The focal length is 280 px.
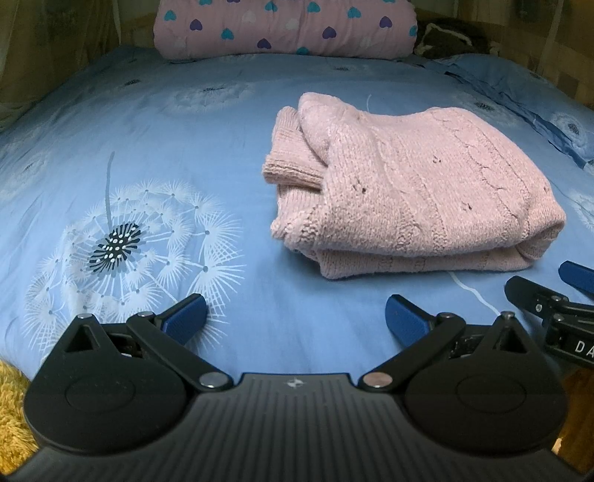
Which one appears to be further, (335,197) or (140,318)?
(335,197)

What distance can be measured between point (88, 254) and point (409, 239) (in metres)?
0.217

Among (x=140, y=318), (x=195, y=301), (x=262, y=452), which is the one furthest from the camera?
(x=195, y=301)

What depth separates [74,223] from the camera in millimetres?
201

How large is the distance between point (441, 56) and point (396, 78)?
0.622 m

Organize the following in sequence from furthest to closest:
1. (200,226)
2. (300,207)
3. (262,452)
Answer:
(200,226) > (300,207) > (262,452)

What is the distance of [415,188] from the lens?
0.495 feet

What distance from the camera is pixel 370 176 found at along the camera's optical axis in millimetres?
136

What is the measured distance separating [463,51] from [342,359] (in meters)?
1.367

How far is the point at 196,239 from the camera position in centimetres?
18.6

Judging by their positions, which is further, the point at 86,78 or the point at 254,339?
the point at 86,78

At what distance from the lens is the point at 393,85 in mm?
502

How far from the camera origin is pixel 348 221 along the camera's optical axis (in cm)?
12.6

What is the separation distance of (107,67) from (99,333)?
1.433m

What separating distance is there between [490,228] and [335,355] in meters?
0.113

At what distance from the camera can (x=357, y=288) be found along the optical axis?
15.9 cm

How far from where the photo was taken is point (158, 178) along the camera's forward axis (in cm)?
24.7

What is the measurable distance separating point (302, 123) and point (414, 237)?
123 mm

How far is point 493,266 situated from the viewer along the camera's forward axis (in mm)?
158

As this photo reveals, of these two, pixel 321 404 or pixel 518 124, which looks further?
pixel 518 124

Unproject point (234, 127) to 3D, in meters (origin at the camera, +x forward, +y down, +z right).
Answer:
(0.326, -0.132, -0.078)

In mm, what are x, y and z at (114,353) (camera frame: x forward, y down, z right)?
(61, 34, -52)

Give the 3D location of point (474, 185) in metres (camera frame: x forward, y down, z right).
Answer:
(0.153, -0.031, 0.115)
